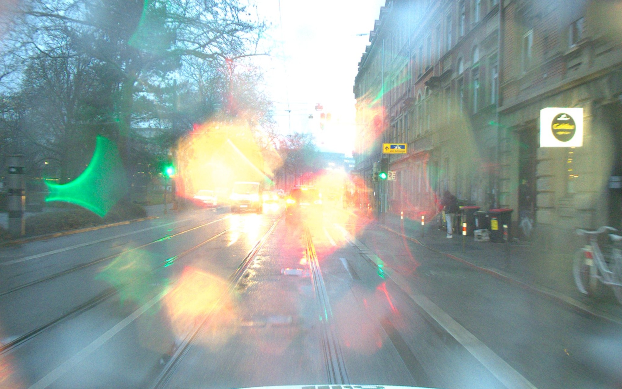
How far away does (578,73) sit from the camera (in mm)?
13429

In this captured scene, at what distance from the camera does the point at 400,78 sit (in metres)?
37.6

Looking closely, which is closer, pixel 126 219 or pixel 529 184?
pixel 529 184

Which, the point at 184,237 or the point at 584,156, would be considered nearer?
the point at 584,156

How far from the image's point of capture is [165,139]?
47862mm

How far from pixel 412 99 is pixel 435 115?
15.0ft

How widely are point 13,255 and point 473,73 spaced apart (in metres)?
17.7

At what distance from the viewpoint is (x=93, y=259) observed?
11.2m

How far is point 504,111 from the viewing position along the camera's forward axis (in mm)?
17896

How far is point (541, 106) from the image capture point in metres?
15.3

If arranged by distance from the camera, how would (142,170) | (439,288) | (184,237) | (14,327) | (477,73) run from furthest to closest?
(142,170)
(477,73)
(184,237)
(439,288)
(14,327)

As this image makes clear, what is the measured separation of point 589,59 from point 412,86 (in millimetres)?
20995

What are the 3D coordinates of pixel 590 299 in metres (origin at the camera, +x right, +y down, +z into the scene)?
(4.15, 1.55, 7.92)

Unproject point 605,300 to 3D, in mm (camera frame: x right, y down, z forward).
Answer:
(4266, 1522, 7705)

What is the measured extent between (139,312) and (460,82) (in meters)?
20.2

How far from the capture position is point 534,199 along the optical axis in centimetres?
1640

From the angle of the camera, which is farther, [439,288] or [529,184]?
[529,184]

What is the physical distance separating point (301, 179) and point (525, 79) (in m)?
11.2

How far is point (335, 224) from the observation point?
2892cm

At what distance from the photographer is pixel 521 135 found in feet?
56.3

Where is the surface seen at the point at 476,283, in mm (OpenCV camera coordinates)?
(2971, 1624, 9682)

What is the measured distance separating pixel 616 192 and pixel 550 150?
8.42 ft

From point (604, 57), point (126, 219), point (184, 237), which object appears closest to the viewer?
point (604, 57)
